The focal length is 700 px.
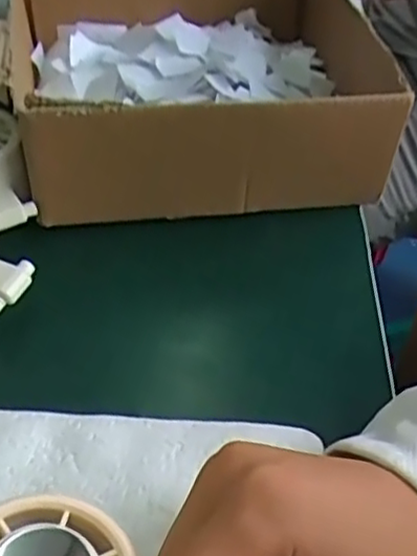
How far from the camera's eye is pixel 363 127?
371 millimetres

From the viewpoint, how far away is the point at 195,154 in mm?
360

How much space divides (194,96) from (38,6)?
0.142 meters

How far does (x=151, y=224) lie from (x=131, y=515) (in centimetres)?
17.5

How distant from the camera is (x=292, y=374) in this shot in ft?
1.161

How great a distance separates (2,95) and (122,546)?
0.238 m

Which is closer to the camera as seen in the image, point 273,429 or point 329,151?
point 273,429

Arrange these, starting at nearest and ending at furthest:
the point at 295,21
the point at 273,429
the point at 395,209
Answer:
the point at 273,429
the point at 295,21
the point at 395,209

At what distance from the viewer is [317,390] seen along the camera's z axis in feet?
1.120

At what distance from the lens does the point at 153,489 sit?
0.887 feet

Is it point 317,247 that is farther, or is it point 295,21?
point 295,21

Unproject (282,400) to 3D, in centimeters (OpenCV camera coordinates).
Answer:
(3.8, 6.3, 35.5)

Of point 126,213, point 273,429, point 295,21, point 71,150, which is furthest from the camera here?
point 295,21

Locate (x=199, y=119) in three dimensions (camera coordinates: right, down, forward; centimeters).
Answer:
(-0.4, -7.6, 34.7)

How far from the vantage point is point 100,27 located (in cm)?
49.1

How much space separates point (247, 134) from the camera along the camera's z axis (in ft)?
1.189

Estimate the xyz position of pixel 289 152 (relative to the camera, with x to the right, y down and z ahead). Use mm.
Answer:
(43, -65, 375)

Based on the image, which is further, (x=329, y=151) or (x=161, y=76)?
(x=161, y=76)

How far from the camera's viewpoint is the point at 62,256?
382mm

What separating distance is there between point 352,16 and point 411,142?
0.344 metres

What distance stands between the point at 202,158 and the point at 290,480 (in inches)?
8.21

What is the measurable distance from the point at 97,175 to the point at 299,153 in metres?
0.106

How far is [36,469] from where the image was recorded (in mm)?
277
